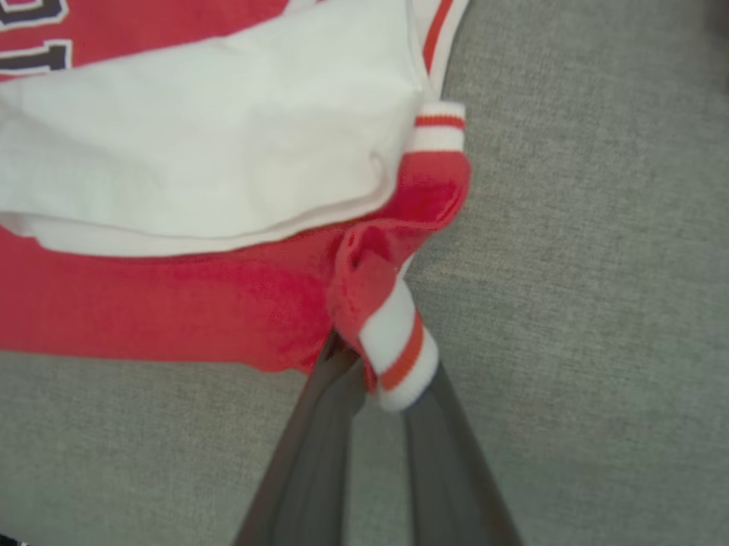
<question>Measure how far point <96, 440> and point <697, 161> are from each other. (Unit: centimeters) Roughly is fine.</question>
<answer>21 centimetres</answer>
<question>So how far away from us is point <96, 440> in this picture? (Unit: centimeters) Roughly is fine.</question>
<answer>12 centimetres</answer>
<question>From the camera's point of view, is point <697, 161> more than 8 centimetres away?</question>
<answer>yes</answer>
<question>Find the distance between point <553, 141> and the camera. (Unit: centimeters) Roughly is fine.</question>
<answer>11 centimetres</answer>
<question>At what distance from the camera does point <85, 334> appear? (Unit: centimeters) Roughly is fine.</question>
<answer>11 centimetres</answer>
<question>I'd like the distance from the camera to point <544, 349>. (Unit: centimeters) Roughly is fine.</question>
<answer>11 centimetres</answer>
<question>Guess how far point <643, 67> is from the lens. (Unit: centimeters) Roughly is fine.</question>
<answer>11 centimetres</answer>
